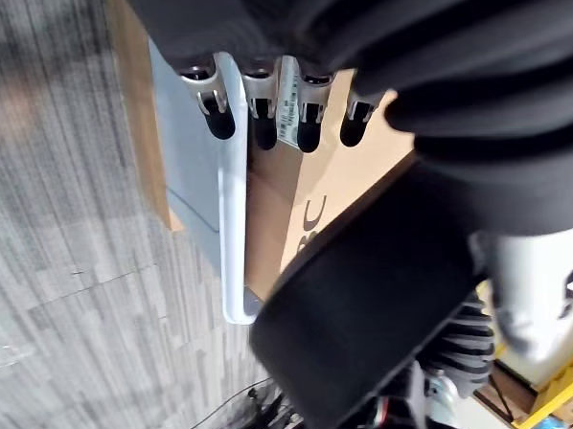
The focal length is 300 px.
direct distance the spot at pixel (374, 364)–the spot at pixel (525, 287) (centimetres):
7.7
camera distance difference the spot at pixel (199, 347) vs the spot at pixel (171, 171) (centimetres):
71.0
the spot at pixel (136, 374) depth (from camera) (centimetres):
109.7
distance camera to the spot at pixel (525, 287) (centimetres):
12.4
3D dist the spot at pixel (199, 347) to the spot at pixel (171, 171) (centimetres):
98.3
